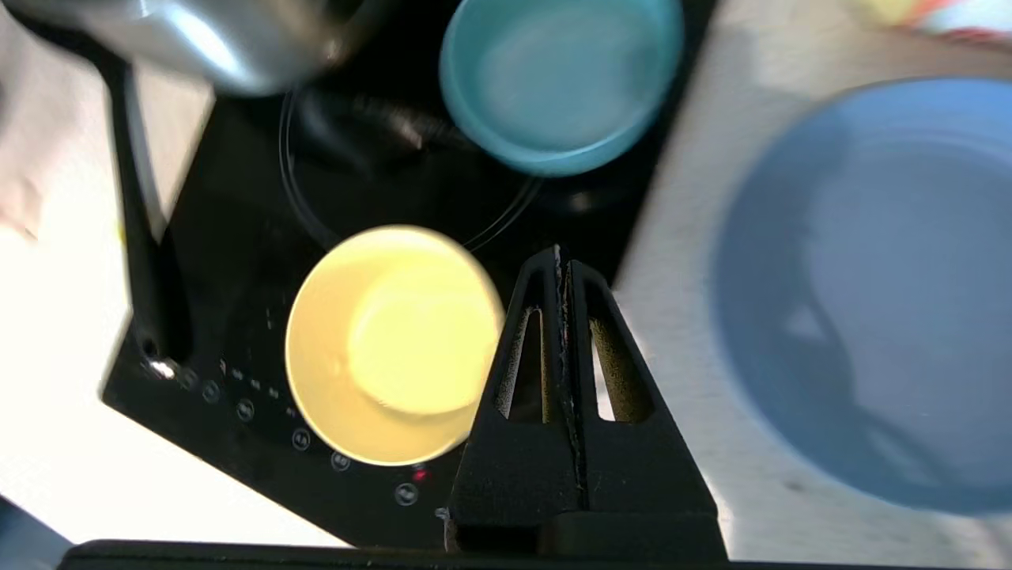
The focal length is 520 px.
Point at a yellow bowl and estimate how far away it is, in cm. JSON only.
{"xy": [395, 343], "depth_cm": 30.1}
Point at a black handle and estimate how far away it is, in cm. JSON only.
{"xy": [145, 243], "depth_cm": 34.0}
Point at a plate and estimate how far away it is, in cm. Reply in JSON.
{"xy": [870, 292], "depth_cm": 26.0}
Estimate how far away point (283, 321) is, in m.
0.33
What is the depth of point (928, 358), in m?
0.25
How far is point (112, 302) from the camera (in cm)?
35.6
